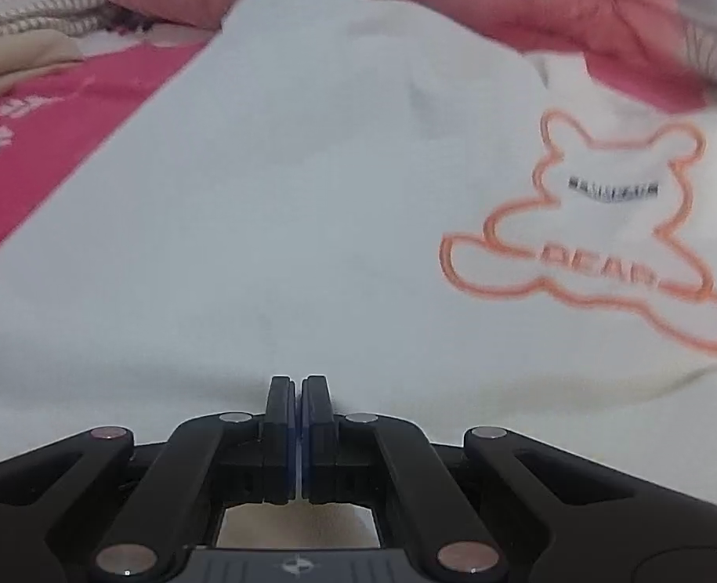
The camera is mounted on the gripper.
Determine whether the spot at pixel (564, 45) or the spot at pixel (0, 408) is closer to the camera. The spot at pixel (0, 408).
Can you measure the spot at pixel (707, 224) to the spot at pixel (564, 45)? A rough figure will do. 26 cm.
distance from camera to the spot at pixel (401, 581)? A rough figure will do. 6 cm.
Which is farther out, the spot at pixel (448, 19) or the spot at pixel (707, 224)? The spot at pixel (448, 19).
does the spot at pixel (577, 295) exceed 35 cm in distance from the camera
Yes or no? No.
